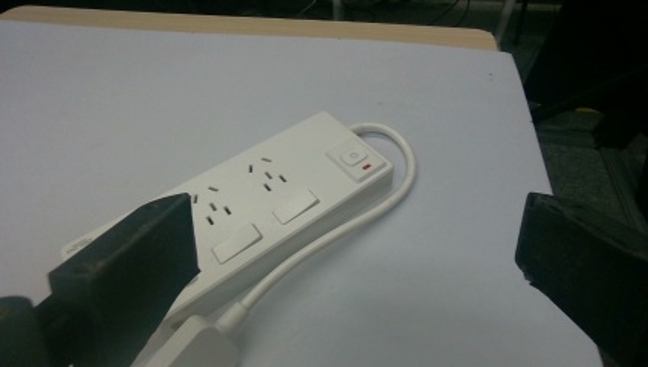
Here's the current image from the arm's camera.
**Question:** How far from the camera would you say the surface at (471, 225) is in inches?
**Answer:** 9.2 inches

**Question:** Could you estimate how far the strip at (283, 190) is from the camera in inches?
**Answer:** 9.1 inches

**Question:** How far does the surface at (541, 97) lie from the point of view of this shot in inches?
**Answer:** 41.4 inches

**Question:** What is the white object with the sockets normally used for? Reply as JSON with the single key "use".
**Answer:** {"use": "supplying mains power to several electrical devices from one outlet"}

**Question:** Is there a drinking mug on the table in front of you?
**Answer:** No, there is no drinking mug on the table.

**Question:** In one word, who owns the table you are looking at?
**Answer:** Unknown

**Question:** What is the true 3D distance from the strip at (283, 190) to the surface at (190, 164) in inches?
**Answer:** 4.1 inches

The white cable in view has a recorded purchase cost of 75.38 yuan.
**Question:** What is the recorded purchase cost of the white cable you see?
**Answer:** 75.38 yuan

